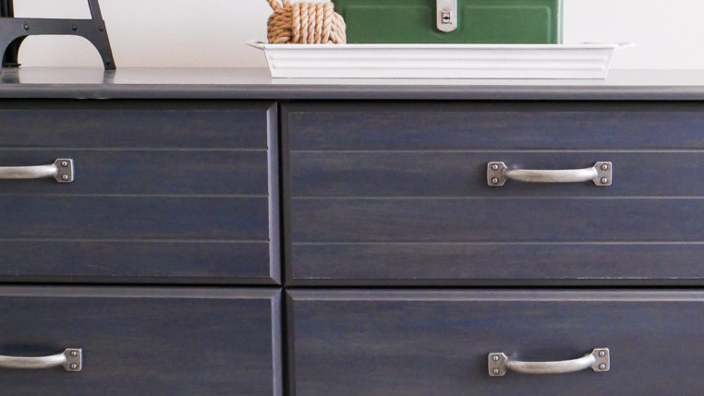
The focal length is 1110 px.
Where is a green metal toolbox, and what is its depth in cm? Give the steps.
Position in the image: (450, 6)
Opposite edges: (334, 4), (561, 9)
Apparent span = sqrt((561 - 334)**2 + (9 - 4)**2) = 227 px
Physical span ~ 29.0 cm
Depth = focal length * physical span / apparent span = 1110 * 29.0 / 227 = 141.8 cm
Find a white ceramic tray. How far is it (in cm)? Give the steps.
Position in the image: (438, 62)
Opposite edges: (249, 43), (625, 47)
Apparent span = sqrt((625 - 249)**2 + (47 - 43)**2) = 376 px
Physical span ~ 44.9 cm
Depth = focal length * physical span / apparent span = 1110 * 44.9 / 376 = 132.6 cm
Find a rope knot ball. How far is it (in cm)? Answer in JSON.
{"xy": [296, 13], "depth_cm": 135.6}
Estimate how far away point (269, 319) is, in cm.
125.2
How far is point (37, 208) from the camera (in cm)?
124.7
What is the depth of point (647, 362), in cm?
125.7
